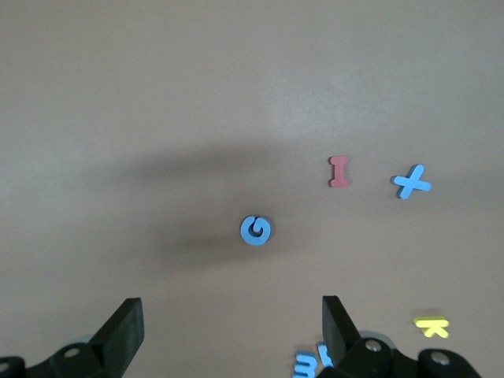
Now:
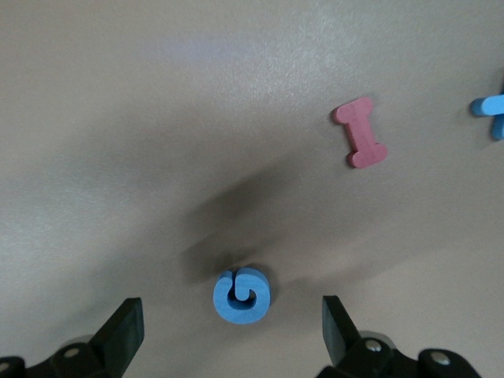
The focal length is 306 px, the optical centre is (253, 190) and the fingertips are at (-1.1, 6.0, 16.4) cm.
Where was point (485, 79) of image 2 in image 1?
[401, 167]
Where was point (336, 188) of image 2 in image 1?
[320, 193]
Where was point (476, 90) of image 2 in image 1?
[396, 171]
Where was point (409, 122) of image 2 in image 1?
[362, 175]
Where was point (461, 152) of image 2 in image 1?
[381, 197]
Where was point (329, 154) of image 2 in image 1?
[321, 176]
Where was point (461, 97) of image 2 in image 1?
[388, 172]
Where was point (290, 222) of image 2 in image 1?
[291, 199]
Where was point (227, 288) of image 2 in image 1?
[250, 222]
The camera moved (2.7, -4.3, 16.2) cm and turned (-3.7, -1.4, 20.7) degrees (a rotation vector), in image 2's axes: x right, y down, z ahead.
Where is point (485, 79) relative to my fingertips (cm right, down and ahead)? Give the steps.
Same point in image 1: (401, 167)
Lens distortion: small
Corrected for the turn = (401, 167) rotated by (3.7, 1.4, -20.7) degrees = (390, 93)
Parallax in x = 390 − 485 = -95 px
Pixels from centre = 390 − 253 = 137 px
Depth = (focal length × move right − pixels from centre × move ahead) ÷ parallax = (306 × 2.7 − 137 × 16.2) ÷ (-95) = (826.2 − 2219.4) ÷ (-95) = -1393.2 ÷ (-95) = 14.7 cm
Right of the camera ≈ 11.3 cm
Down from the camera ≈ -5.4 cm
From the fingertips = (right, down, depth) − fingertips = (11.3, -5.4, 14.7) − (-1.1, 6.0, 16.4) = (12.4, -11.4, -1.7) cm
Is that point where the fingertips would close? no
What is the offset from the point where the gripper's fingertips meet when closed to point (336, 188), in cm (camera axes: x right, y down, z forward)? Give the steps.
Same point in image 1: (320, 193)
Lens distortion: small
Corrected for the turn = (320, 193) rotated by (3.7, 1.4, -20.7) degrees = (321, 148)
Parallax in y = 148 − 188 = -40 px
Pixels from centre = 148 − 190 = -42 px
Depth = (focal length × move down − pixels from centre × move ahead) ÷ parallax = (306 × (-4.3) − (-42) × 16.2) ÷ (-40) = (-1315.8 − (-680.4)) ÷ (-40) = -635.4 ÷ (-40) = 15.9 cm
Right of the camera = (x − centre x) × depth ÷ focal length = (336 − 253) × 15.9 ÷ 306 = 4.3 cm
Down from the camera = (y − centre y) × depth ÷ focal length = (188 − 190) × 15.9 ÷ 306 = -0.1 cm
From the fingertips = (right, down, depth) − fingertips = (4.3, -0.1, 15.9) − (-1.1, 6.0, 16.4) = (5.4, -6.1, -0.5) cm
Is that point where the fingertips would close? no
